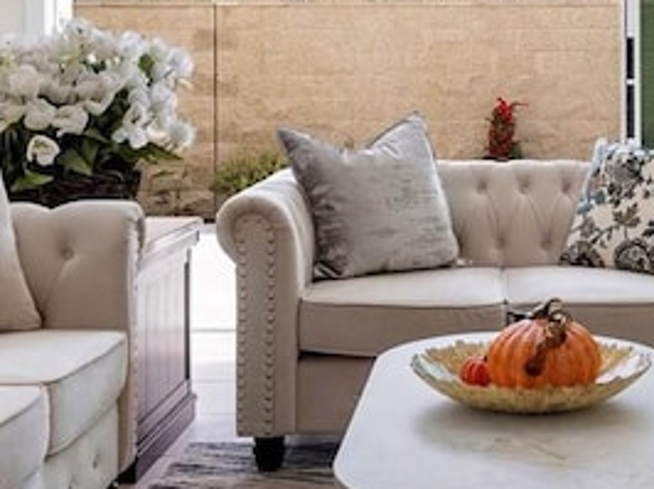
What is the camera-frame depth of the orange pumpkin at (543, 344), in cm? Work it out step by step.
Edges: (484, 356), (602, 356)
Real size parallel to the image plane ≈ 20.3 cm
Size in pixels = 602 - 484 = 118 px
Focal length ≈ 1300 px
Depth = focal length · real size / size in pixels = 1300 · 20.3 / 118 = 223.6 cm
